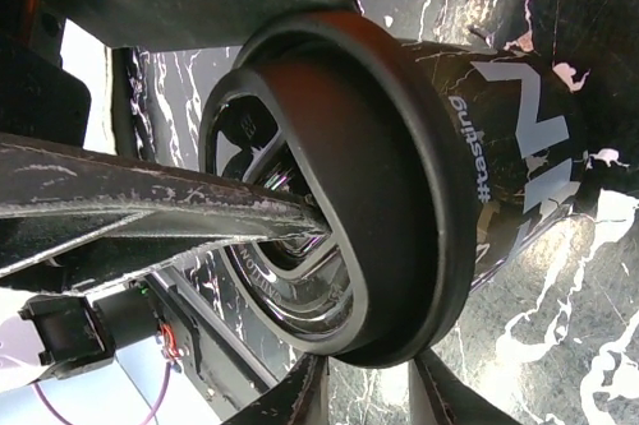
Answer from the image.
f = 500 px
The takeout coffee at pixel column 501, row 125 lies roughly 2.8 in from the fingertips.
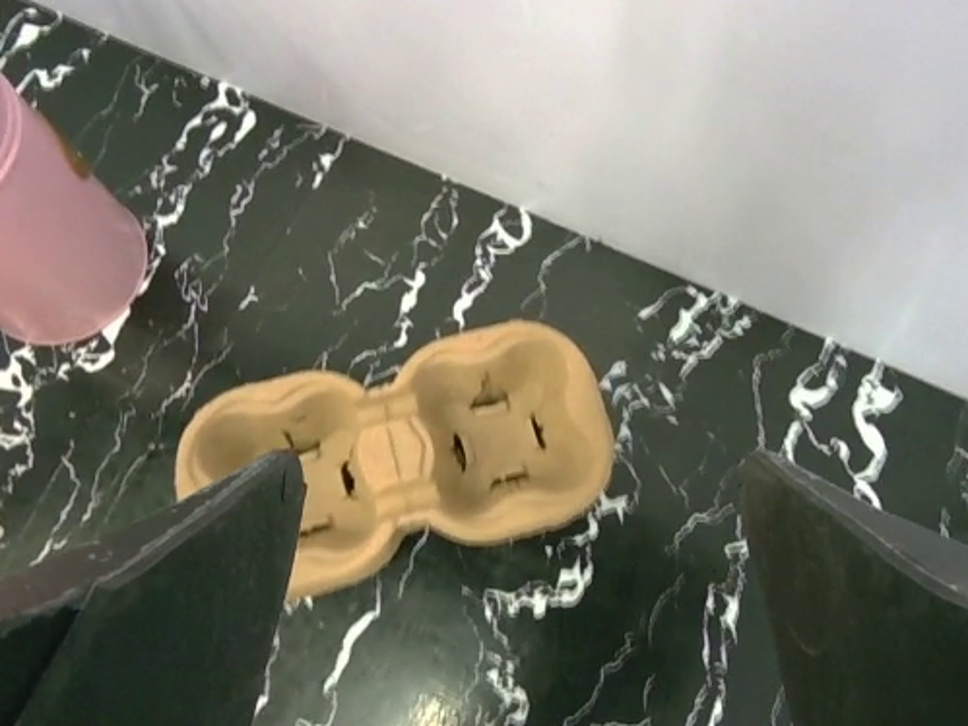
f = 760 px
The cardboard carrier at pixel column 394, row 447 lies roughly 9.4 in from the fingertips.
